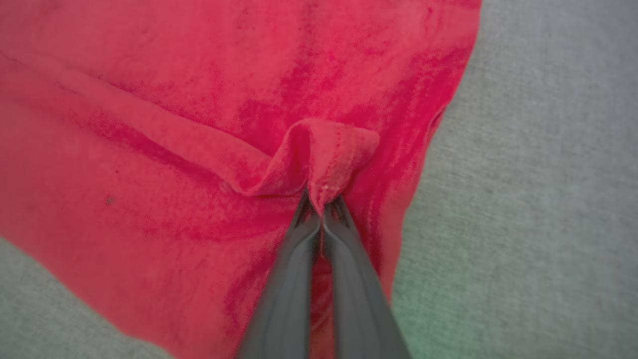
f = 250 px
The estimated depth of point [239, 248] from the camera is 94 millimetres.
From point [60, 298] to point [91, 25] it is 137 millimetres.
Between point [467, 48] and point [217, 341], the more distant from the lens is point [467, 48].
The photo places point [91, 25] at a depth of 125 millimetres.
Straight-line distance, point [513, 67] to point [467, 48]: 27 millimetres.
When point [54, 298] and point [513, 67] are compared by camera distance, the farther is point [513, 67].
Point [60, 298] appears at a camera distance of 94 millimetres.
